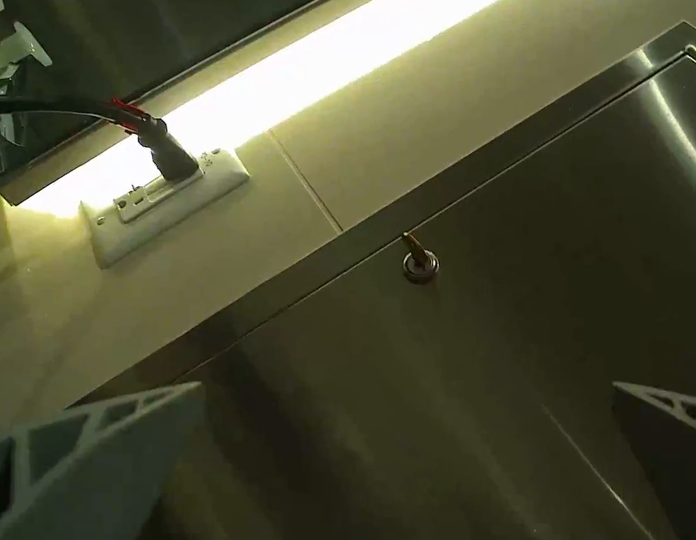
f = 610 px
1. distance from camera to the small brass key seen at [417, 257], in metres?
Around 0.360 m
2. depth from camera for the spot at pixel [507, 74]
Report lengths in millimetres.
Around 429 mm
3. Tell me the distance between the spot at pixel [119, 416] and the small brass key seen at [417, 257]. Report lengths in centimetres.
Around 27.6 cm
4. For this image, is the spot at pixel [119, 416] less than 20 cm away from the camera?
Yes
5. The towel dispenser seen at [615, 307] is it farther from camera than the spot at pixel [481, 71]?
No
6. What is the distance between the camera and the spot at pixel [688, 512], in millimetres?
Around 87 mm
